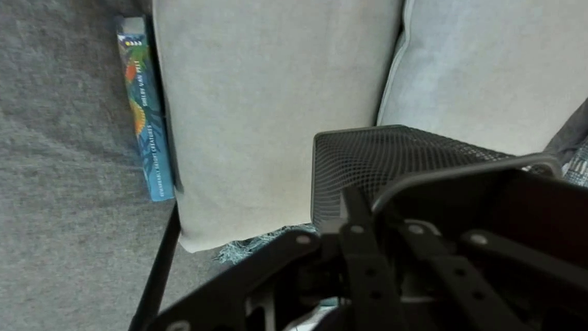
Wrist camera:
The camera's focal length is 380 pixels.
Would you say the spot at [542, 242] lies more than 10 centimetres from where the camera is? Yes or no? Yes
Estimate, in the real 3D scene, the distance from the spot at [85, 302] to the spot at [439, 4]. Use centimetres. Roughly 97.7 centimetres in a straight line.
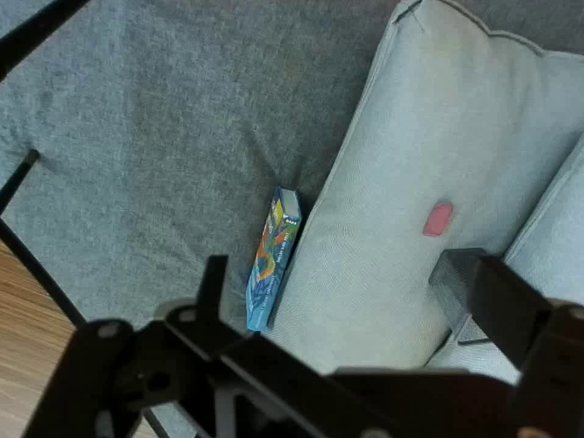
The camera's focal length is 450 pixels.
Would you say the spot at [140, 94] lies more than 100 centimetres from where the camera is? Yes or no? No
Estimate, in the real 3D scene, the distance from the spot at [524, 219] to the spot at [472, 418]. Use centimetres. Roughly 62.1 centimetres in a straight line.
